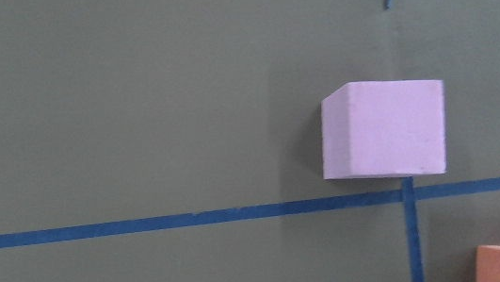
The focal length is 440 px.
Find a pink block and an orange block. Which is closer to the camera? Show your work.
Pink block: at (382, 125), depth ≈ 27.9 cm
Orange block: at (493, 267), depth ≈ 32.0 cm
Compare the depths: 27.9 < 32.0
Closer: pink block
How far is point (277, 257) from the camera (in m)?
0.33
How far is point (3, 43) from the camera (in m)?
0.33
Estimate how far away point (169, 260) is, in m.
0.33
